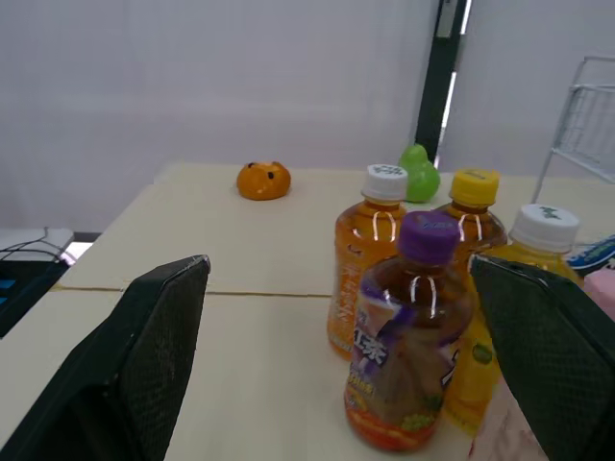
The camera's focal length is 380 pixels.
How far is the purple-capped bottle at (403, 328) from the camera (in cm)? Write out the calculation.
Actual span ≈ 5.4 cm
Edge pixels: (356, 313), (458, 346)
Apparent span = √((458 − 356)² + (346 − 313)²) = 107 px
Depth = focal length × actual span ÷ apparent span = 380 × 5.4 ÷ 107 = 19.2 cm
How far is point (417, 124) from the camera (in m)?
0.820
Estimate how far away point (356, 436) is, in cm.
24.7
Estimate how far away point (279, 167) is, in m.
0.586
